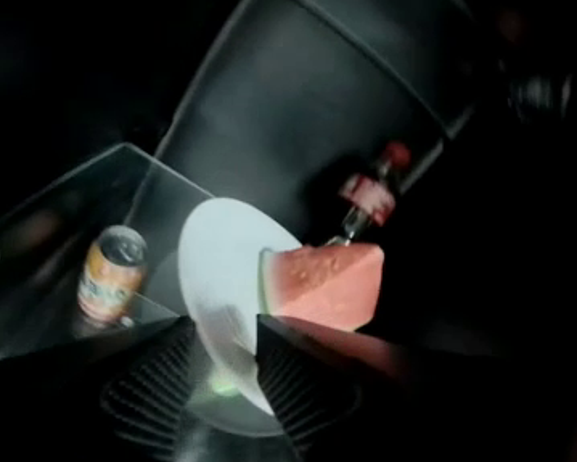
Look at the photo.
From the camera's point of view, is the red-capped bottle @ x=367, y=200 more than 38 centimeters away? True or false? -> false
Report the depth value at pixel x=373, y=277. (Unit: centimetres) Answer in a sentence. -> In this image, the depth of pixel x=373, y=277 is roughly 14.8 centimeters.
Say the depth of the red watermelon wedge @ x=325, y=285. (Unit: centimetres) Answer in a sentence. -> The red watermelon wedge @ x=325, y=285 sits 13.8 centimeters from the camera.
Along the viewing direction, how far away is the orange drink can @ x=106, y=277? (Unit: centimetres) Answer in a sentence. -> The scene depth at the orange drink can @ x=106, y=277 is 20.0 centimeters.
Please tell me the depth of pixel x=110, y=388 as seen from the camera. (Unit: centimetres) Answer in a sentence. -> As far as I can tell, pixel x=110, y=388 is 4.7 centimeters from the camera.
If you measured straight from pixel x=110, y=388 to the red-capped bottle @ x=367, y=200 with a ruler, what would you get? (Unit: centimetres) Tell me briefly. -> Straight-line distance, pixel x=110, y=388 to the red-capped bottle @ x=367, y=200: 25.3 centimeters.
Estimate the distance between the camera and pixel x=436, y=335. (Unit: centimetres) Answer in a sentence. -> The depth of pixel x=436, y=335 is 20.5 centimeters.
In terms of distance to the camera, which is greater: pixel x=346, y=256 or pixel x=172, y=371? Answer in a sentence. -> For pixel x=346, y=256 versus pixel x=172, y=371, the deeper object is pixel x=346, y=256.
